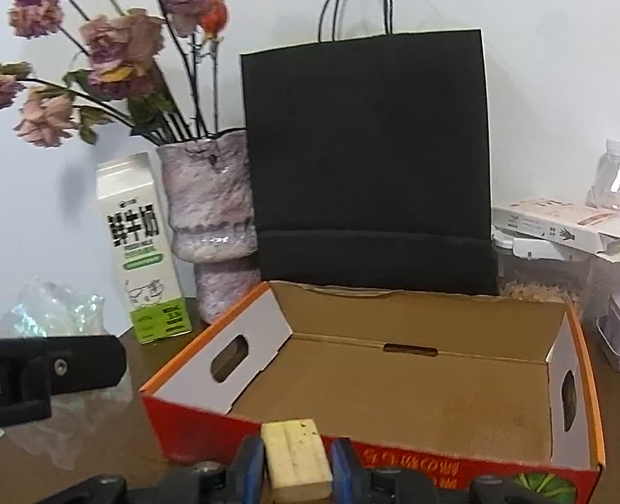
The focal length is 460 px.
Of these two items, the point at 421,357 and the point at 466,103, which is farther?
the point at 421,357

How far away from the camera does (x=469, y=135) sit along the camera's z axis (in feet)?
1.303

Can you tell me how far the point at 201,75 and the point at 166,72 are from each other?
0.053m

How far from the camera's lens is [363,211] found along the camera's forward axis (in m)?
0.468

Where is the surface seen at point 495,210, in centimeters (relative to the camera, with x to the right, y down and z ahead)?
(19.0, -4.9, 45.1)

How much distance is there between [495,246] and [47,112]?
1.588 feet

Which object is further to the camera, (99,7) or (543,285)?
(99,7)

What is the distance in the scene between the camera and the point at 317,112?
17.89 inches

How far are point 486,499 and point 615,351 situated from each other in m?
0.426

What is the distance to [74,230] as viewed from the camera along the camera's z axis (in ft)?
2.564

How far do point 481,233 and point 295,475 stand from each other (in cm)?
35.9

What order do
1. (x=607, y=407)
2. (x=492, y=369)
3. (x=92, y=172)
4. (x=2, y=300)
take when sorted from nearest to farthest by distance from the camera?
(x=607, y=407) < (x=492, y=369) < (x=92, y=172) < (x=2, y=300)

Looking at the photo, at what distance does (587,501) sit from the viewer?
0.684 ft

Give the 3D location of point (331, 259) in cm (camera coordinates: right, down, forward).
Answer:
(2.2, 0.8, 49.5)

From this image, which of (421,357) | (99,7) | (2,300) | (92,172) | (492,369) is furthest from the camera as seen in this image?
(2,300)

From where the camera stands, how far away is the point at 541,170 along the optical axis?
49.1 cm

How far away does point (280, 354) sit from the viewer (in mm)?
493

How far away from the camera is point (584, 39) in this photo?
0.420 m

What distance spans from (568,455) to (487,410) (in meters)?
0.111

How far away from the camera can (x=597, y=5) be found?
397 mm

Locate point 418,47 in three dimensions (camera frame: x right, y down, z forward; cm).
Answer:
(10.0, -19.4, 39.3)

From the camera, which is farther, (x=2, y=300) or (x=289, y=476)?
(x=2, y=300)

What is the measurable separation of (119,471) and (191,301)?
325mm
